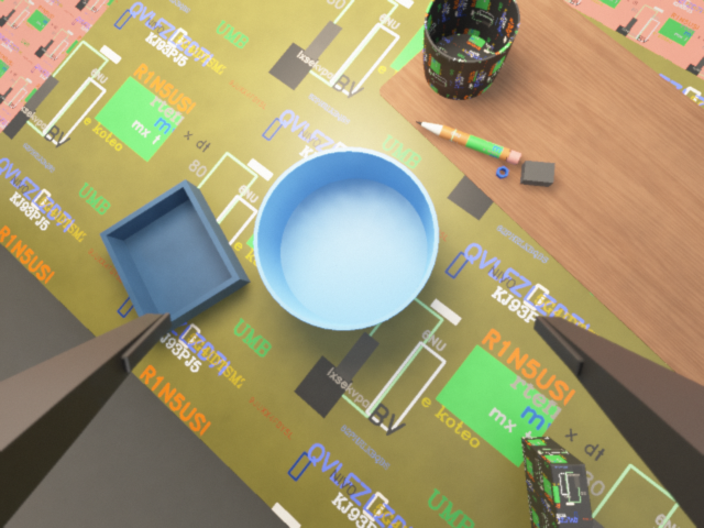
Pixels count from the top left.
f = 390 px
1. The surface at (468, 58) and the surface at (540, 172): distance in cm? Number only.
18.0
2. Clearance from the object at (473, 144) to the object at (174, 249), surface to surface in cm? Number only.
28.8
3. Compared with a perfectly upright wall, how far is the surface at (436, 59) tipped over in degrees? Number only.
1
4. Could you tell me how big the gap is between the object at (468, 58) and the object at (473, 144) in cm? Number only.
4.0
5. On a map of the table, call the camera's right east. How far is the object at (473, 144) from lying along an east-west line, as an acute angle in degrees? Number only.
25
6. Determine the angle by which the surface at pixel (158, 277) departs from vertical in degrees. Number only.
90
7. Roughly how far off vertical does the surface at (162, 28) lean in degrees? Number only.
90
